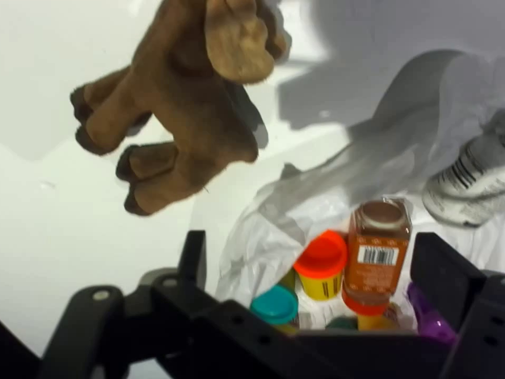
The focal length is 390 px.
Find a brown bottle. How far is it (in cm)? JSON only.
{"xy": [380, 229], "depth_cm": 31.0}
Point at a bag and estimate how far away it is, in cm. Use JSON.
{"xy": [302, 206], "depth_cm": 30.9}
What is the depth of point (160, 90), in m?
0.24
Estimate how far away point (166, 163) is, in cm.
30.5
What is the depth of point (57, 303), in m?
0.52
